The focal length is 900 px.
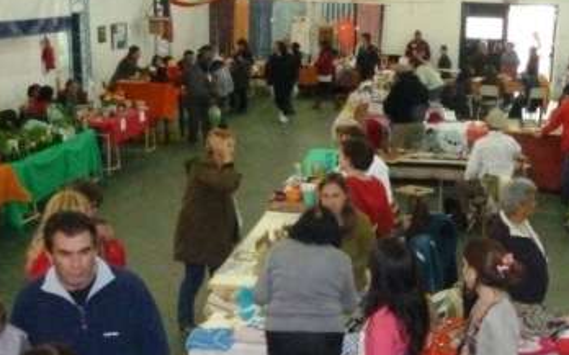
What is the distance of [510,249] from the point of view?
4128 mm

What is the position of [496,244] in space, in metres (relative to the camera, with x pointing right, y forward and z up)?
(0.76, 3.15, -0.24)

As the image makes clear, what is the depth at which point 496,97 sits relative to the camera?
49.1ft

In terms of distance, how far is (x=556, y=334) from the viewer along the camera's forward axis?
440cm

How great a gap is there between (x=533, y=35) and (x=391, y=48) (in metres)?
2.91

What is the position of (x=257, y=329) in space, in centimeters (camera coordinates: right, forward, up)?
(-13, 442, -75)

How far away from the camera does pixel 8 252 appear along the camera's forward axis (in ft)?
26.9

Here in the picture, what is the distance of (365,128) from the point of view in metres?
8.91

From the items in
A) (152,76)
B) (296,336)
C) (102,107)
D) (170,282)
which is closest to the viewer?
(296,336)

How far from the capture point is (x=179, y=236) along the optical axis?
19.4 feet

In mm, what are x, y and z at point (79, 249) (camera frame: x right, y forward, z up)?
(-655, 2997, -237)

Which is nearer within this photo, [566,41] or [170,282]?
[170,282]

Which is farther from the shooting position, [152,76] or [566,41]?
[566,41]

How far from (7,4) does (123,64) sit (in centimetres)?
382

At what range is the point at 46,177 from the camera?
370 inches

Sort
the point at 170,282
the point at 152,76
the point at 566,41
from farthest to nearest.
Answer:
1. the point at 566,41
2. the point at 152,76
3. the point at 170,282

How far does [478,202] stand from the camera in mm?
7859

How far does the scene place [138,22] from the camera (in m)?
16.1

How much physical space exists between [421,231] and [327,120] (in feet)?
34.0

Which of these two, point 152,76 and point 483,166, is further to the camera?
point 152,76

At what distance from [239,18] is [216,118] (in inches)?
400

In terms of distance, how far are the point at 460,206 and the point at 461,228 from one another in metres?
0.28

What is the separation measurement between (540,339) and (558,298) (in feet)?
9.04
